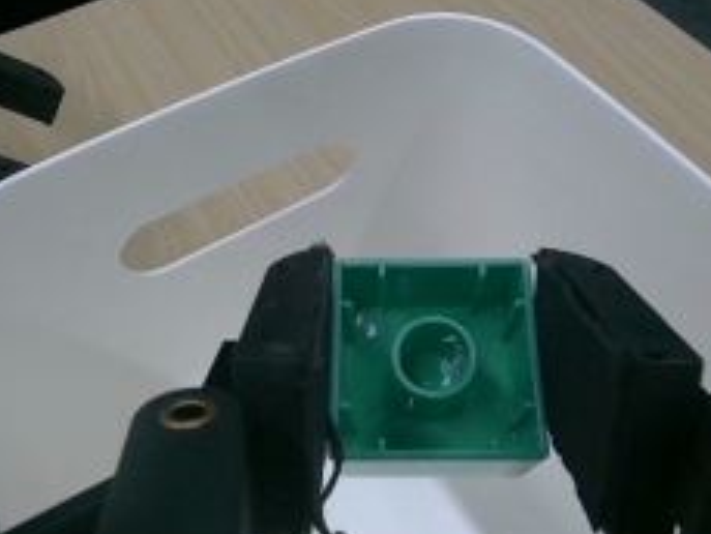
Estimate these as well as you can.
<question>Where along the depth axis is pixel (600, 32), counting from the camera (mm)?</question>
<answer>Around 418 millimeters.</answer>
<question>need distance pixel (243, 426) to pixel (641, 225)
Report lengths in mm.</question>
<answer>Roughly 156 millimeters.</answer>
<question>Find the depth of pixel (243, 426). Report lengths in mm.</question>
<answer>Pixel (243, 426) sits about 67 millimeters away.</answer>
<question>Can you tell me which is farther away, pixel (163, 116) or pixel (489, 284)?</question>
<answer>Pixel (163, 116) is farther.</answer>
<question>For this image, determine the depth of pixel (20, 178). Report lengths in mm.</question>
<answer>Roughly 168 millimeters.</answer>
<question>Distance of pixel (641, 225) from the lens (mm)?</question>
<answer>Maybe 190 millimeters.</answer>
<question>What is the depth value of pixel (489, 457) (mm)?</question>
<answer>The depth is 90 millimeters.</answer>
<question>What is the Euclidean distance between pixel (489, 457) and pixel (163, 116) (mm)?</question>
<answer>130 millimeters</answer>
